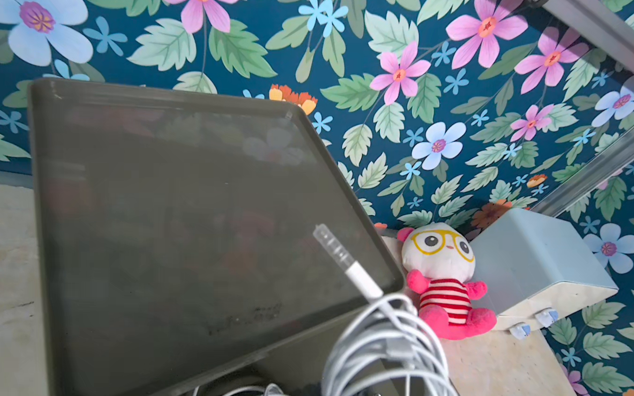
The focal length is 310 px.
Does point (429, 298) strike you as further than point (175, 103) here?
Yes

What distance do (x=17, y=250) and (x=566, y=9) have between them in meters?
0.63

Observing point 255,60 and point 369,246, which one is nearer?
point 369,246

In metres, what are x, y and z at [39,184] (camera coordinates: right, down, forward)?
(-0.142, -0.006, 0.170)

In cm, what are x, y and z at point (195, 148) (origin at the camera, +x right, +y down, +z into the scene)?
(-8.7, -3.2, 23.4)

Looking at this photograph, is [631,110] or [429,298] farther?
[631,110]

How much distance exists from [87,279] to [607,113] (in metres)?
0.72

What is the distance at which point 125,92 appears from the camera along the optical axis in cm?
23.3

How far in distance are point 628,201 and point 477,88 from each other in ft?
1.28

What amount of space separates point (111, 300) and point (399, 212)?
523mm

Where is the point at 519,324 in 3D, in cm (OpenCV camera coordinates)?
(36.2, 21.3, 52.6)

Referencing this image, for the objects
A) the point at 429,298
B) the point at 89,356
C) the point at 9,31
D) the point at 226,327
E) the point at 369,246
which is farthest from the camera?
the point at 429,298

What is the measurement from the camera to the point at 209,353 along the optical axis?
148mm

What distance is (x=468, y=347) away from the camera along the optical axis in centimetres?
50.1

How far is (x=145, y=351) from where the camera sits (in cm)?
13.9

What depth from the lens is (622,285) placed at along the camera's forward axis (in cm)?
53.3

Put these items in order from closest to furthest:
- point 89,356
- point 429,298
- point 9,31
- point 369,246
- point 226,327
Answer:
point 89,356, point 226,327, point 369,246, point 9,31, point 429,298

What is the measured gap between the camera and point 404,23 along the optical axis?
36.9 cm

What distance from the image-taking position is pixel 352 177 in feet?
1.71

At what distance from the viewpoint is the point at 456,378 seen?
1.483 feet

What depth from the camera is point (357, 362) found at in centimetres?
8.6

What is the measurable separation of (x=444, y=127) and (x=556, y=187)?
350 millimetres

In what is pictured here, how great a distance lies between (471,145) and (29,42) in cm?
57.0
